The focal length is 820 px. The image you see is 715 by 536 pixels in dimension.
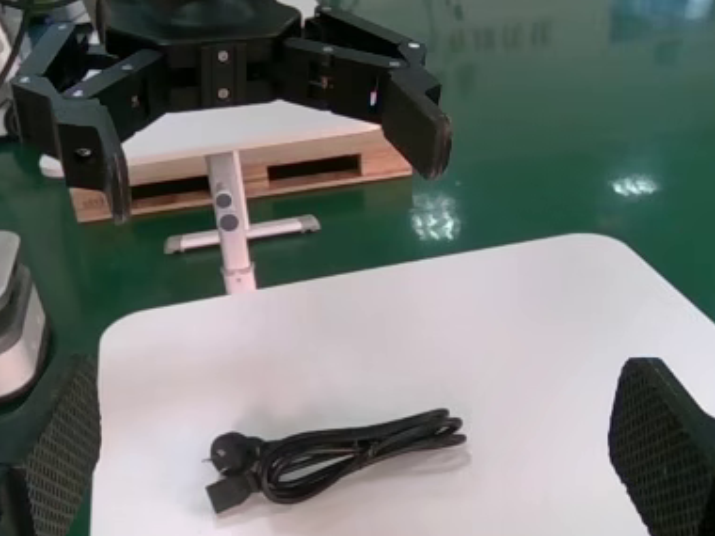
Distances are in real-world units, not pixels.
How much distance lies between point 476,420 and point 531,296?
0.704 ft

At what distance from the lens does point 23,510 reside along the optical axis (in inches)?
4.19

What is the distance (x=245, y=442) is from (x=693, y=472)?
20.37 inches

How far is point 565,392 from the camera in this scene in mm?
729

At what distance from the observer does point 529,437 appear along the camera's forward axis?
2.217ft

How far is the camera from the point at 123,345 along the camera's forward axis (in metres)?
0.78

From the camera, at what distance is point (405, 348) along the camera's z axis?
78.3cm

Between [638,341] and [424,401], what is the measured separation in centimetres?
23.1

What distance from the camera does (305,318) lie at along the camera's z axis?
824 millimetres

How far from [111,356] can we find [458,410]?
32.7 centimetres

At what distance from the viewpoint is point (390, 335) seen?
2.624ft

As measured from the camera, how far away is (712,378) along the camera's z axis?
2.433ft

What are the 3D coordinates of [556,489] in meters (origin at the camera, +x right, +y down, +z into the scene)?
(0.151, 0.170, 0.625)

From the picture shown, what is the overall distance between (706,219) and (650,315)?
1.43 m

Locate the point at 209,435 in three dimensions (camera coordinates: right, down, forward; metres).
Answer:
(-0.123, 0.139, 0.669)

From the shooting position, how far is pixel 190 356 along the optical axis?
30.15 inches

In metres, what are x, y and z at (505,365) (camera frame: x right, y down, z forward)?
(0.135, 0.091, 0.762)

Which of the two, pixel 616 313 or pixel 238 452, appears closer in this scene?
pixel 238 452

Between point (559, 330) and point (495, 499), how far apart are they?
24.5 centimetres
